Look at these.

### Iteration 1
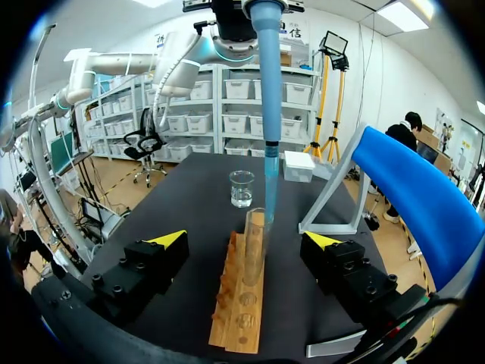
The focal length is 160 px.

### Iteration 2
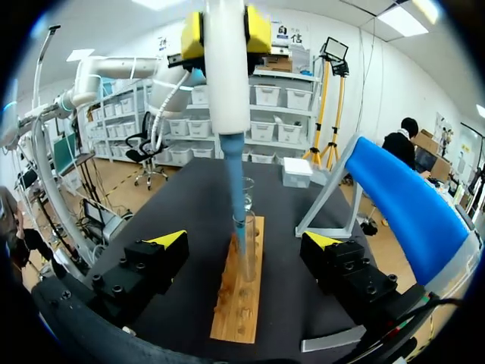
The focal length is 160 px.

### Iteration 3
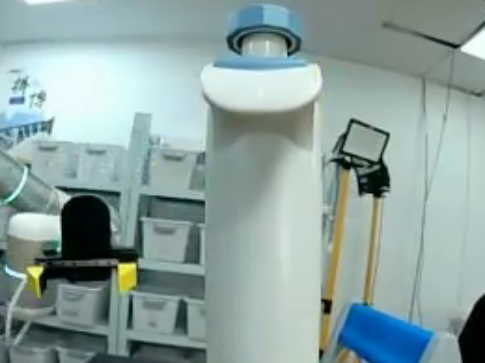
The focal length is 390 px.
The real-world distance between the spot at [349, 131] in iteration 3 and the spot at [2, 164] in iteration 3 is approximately 66.6 inches.
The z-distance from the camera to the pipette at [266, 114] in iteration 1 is 3.1 inches.
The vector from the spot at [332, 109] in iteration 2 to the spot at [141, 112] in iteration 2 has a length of 115.8 inches.
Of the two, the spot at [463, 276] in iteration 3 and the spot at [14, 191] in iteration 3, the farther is the spot at [463, 276] in iteration 3.
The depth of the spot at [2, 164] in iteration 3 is 29.4 inches.
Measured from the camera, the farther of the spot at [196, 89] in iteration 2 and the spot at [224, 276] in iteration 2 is the spot at [196, 89] in iteration 2.
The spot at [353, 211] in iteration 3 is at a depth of 107.6 inches.
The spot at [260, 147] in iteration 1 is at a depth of 83.2 inches.
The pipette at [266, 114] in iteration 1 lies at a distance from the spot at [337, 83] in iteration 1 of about 97.2 inches.
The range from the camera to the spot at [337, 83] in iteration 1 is 67.5 inches.
